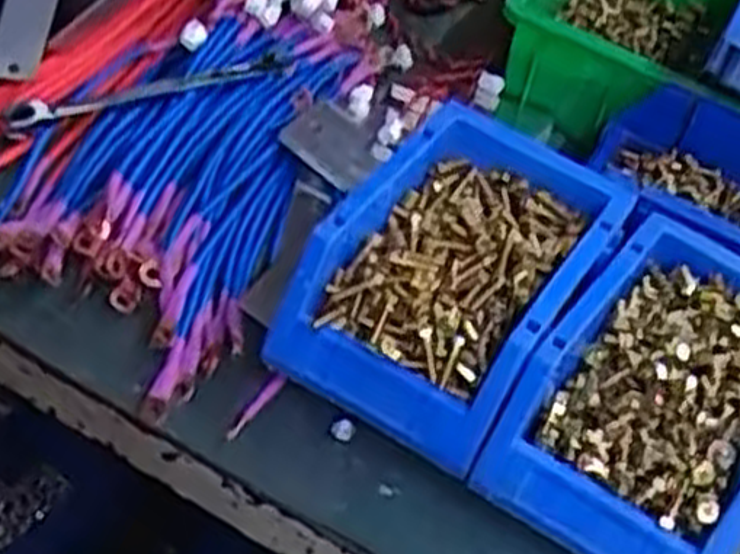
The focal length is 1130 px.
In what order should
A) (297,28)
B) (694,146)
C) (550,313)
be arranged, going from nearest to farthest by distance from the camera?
(550,313) < (694,146) < (297,28)

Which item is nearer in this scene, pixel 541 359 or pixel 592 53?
pixel 541 359

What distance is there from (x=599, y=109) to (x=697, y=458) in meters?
0.240

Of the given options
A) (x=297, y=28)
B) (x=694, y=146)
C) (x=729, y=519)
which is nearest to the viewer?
(x=729, y=519)

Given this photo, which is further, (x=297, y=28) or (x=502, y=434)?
(x=297, y=28)

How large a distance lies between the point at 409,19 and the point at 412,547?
0.364 metres

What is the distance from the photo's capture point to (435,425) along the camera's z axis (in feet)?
1.557

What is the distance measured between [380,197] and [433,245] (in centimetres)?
3.5

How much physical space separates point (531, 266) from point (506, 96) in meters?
0.186

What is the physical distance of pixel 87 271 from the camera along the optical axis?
536mm

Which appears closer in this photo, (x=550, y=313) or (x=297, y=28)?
(x=550, y=313)

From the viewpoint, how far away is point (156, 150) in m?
0.597

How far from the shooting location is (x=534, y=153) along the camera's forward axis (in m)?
0.529

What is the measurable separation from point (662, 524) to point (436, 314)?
4.99 inches

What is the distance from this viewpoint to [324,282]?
49.9cm

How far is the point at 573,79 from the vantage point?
2.067ft

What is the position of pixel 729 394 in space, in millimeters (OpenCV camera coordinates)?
(151, 50, 469)

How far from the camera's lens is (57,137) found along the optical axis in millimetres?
603

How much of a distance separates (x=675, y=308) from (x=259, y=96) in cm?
25.1

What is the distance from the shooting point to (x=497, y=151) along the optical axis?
1.772 ft

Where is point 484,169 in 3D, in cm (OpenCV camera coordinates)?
(5.6, -5.3, 55.2)

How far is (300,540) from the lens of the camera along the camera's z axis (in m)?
0.482

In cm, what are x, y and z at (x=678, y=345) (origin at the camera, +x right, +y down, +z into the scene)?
(13.3, 3.0, 48.3)
